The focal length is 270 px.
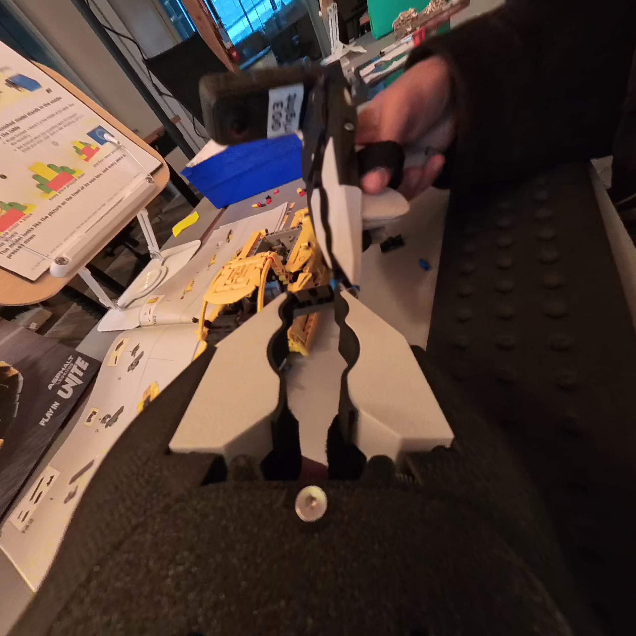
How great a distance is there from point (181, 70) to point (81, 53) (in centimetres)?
370.8

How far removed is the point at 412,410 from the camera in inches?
2.83

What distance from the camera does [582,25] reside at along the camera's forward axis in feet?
0.565

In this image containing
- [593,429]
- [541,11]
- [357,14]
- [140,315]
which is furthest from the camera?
[357,14]

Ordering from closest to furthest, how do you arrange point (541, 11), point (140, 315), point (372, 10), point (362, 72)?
1. point (541, 11)
2. point (140, 315)
3. point (362, 72)
4. point (372, 10)

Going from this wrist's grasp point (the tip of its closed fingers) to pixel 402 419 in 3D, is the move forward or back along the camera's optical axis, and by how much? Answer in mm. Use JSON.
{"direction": "back", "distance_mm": 83}

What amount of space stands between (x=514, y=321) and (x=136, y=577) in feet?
0.636

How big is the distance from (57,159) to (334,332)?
47.6cm

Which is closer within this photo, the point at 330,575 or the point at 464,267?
the point at 330,575

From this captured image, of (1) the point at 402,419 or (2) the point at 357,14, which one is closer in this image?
(1) the point at 402,419

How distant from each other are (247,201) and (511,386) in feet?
1.936

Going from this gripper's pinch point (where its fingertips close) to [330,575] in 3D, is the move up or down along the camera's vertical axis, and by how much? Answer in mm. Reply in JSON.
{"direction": "down", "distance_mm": 54}

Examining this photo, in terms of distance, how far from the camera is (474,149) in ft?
0.681

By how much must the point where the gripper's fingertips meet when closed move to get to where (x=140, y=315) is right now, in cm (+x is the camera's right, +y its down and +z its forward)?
(-27.4, 1.1, 25.8)

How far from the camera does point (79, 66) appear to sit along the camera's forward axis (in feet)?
10.363

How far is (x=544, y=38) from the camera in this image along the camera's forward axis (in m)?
0.177

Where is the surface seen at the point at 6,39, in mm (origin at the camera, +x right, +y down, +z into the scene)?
(-3250, -2898, 2781)

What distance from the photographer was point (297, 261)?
265 mm

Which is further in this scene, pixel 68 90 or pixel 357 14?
pixel 357 14

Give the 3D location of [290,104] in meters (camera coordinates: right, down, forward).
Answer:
(-0.022, -0.171, 0.213)

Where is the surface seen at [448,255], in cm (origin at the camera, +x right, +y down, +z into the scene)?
(11.0, -5.3, 22.5)

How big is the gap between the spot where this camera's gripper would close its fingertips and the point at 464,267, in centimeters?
12.7

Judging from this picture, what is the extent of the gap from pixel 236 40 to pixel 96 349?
21.666 feet

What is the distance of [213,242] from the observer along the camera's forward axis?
20.61 inches

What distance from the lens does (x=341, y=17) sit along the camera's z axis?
2671 millimetres

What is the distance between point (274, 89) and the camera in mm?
199

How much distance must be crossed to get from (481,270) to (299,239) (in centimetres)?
17.5
